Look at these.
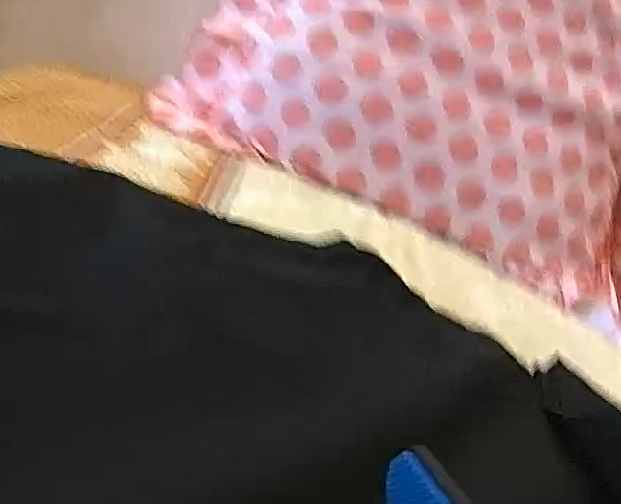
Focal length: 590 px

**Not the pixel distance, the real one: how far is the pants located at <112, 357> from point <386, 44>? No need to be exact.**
approx. 17 inches

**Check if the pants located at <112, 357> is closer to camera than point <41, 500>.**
no

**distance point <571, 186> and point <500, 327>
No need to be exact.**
approx. 8 inches

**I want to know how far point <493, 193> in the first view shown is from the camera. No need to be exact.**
approx. 21 inches

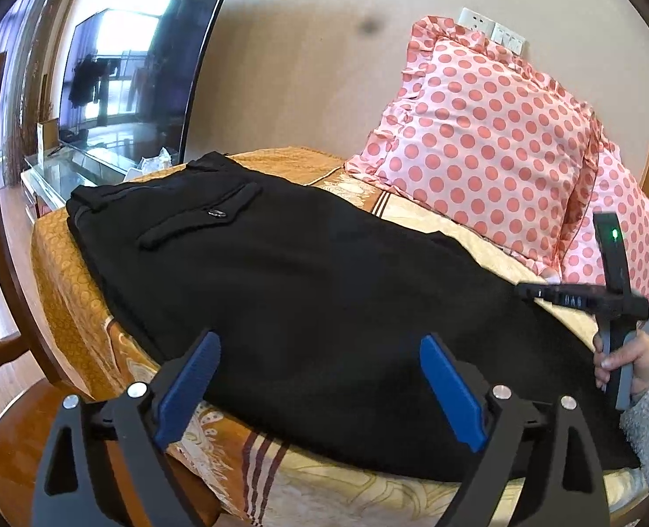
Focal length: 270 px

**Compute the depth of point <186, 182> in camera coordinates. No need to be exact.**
approx. 8 inches

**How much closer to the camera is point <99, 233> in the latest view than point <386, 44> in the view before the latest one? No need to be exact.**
16 inches

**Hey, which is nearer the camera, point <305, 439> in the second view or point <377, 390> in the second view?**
point <305, 439> in the second view

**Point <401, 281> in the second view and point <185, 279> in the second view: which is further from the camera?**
point <401, 281> in the second view

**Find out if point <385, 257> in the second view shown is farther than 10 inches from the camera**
no

